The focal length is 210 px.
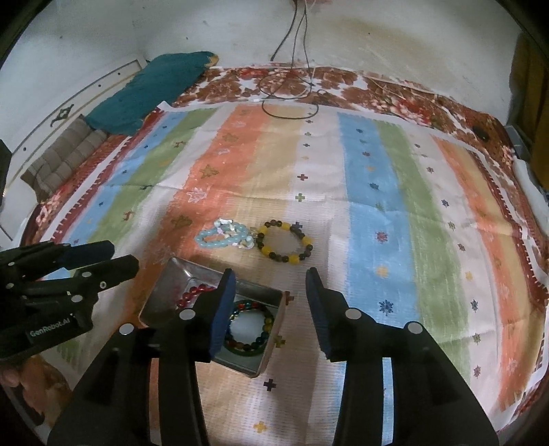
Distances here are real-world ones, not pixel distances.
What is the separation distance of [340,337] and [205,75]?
3.551 feet

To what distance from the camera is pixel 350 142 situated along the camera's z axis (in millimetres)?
465

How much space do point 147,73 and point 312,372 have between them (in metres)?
1.130

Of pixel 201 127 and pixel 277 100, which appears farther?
pixel 277 100

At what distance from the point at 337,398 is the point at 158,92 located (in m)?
1.011

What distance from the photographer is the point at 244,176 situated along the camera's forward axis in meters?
0.400

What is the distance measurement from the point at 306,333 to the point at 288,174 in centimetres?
28.2

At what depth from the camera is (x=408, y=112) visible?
1.945ft

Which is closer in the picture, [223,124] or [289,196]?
[289,196]

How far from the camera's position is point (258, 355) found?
21.4 centimetres

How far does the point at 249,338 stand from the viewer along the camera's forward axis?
22.9 cm

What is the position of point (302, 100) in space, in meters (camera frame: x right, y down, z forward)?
(0.099, -0.424, 0.626)

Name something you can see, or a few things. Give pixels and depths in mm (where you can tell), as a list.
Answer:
- yellow-and-brown bracelet (284, 243)
- metal tin (161, 292): 213 mm
- dark red bead bracelet (192, 294)
- pale blue bracelet (223, 235)
- multicoloured green bracelet (252, 329)

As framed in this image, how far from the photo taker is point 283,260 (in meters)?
0.289

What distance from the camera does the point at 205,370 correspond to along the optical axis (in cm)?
19.9

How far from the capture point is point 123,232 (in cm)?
32.5

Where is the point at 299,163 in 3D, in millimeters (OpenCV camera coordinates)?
(52, -123, 415)

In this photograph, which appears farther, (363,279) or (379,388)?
(363,279)
